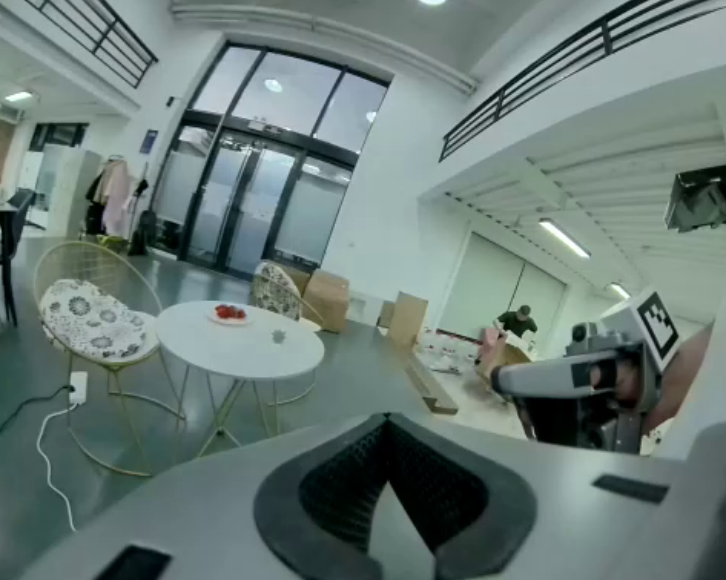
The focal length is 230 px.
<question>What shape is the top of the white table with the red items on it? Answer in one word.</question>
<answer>Round</answer>
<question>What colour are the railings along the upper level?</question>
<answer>The railings are black.</answer>
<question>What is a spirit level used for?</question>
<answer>A spirit level is used to check whether a surface is perfectly horizontal or vertical.</answer>
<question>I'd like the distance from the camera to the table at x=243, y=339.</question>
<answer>about 0.60 m</answer>
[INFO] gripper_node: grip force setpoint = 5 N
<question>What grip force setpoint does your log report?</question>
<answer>The log reports a grip force setpoint of 5 N.</answer>
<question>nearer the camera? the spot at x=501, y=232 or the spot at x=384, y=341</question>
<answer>the spot at x=384, y=341</answer>
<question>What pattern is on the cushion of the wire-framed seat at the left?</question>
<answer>A dark floral print on white</answer>
